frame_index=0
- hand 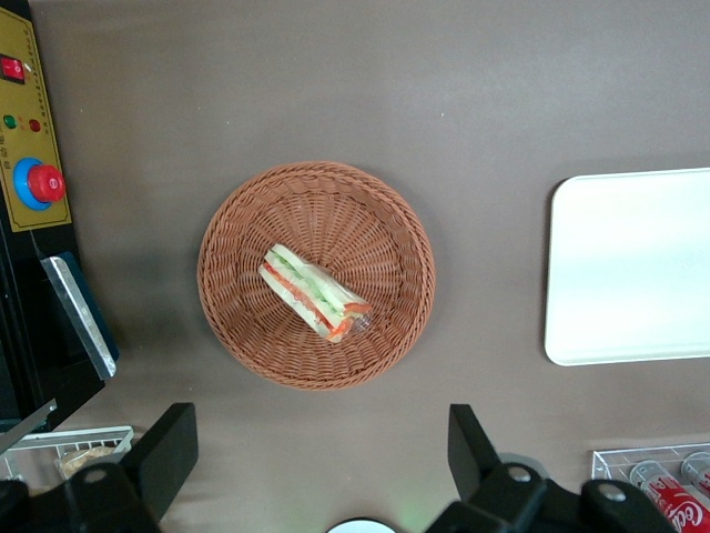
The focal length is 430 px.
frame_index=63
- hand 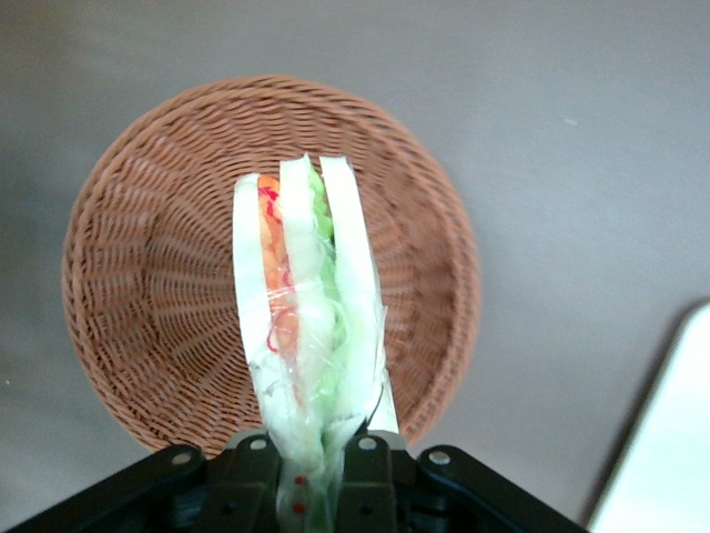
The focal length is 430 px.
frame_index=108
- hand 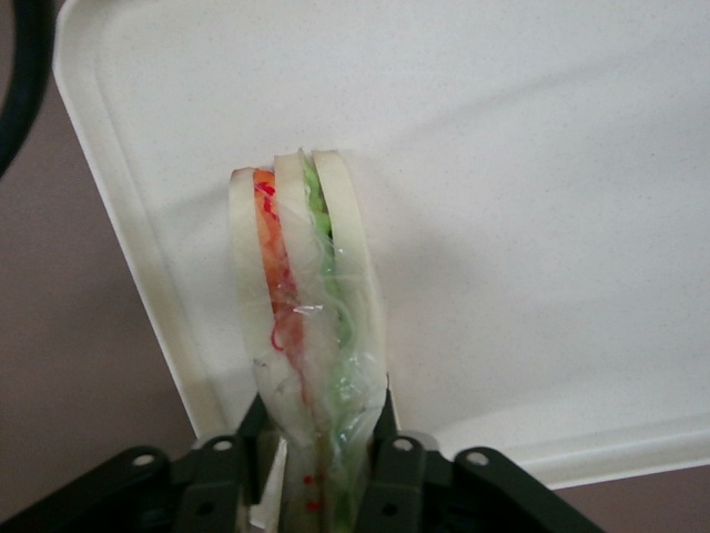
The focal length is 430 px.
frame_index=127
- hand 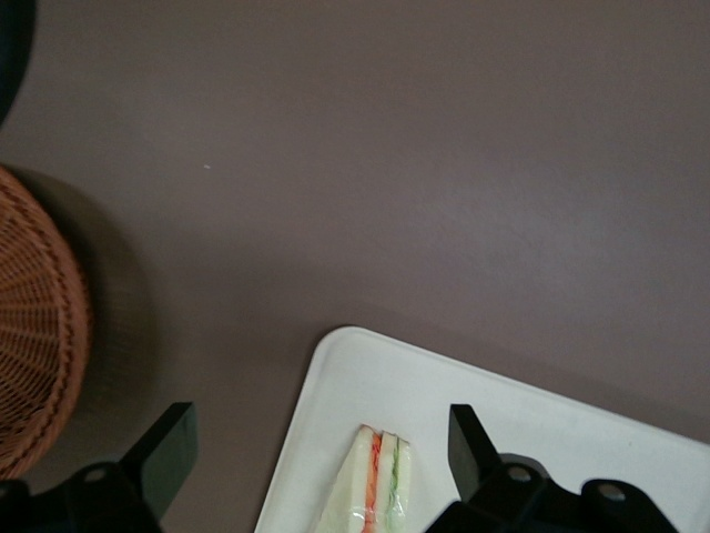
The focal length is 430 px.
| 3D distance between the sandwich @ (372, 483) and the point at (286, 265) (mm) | 195 |
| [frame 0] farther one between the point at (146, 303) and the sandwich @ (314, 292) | point at (146, 303) |
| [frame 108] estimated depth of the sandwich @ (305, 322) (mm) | 135 |
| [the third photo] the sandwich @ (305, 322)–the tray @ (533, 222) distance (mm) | 113 |
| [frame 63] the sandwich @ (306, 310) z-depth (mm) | 133 |
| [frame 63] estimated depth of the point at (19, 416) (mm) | 380 |
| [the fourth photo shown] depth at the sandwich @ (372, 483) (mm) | 354 |
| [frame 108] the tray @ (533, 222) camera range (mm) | 187 |
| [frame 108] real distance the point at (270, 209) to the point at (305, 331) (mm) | 45 |
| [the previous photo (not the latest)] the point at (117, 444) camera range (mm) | 234 |
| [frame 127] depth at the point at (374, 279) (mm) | 365 |
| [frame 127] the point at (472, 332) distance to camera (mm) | 365 |
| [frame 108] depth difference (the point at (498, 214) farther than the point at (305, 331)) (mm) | 53 |
